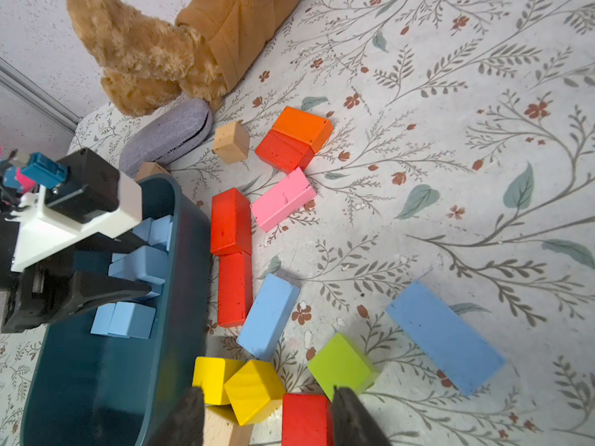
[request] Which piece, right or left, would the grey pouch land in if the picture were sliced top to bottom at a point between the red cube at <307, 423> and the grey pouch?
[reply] Left
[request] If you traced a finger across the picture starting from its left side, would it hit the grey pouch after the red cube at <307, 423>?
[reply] No
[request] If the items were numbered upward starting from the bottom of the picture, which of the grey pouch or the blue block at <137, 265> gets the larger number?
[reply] The grey pouch
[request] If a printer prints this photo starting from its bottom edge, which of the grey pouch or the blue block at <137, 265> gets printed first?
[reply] The blue block
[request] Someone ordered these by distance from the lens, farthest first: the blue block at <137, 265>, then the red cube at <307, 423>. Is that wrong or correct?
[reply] Correct
